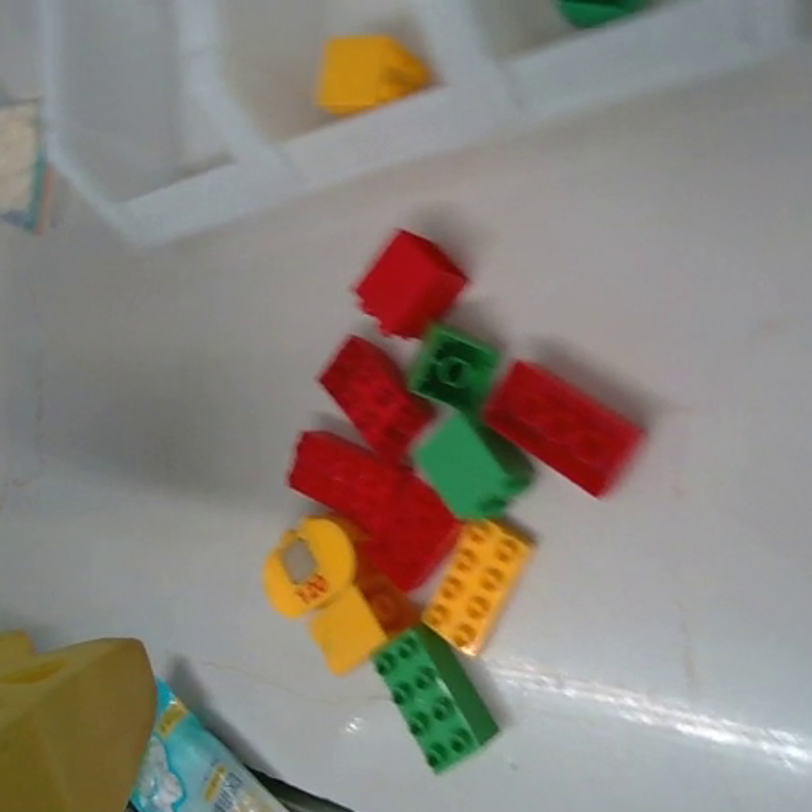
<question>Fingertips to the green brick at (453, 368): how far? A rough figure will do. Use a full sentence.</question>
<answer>The Euclidean distance from the gripper fingertips to the green brick at (453, 368) is 24 cm.</answer>
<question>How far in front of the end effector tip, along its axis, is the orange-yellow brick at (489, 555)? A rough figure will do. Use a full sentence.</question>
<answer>To be level with the orange-yellow brick at (489, 555), the gripper must still advance 19 cm.</answer>
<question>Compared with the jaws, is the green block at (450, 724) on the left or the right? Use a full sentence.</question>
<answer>Compared with the jaws, the green block at (450, 724) is off to the left.</answer>
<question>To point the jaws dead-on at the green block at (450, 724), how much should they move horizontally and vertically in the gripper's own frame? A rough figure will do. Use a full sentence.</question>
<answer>Aligning the claw with the green block at (450, 724) in the gripper's own frame takes 2 cm left and 20 cm down.</answer>
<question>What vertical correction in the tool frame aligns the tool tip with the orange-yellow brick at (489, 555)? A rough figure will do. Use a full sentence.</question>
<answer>The up/down move of the end effector in its own frame that lines it up with the orange-yellow brick at (489, 555) is 13 cm down.</answer>
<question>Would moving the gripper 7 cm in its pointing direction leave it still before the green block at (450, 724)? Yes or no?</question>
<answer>Yes</answer>
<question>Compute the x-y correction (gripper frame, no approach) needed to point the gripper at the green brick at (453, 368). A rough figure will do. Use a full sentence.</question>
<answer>The alignment correction needed for the green brick at (453, 368) in the end effector's frame is 2 cm left and 5 cm down.</answer>
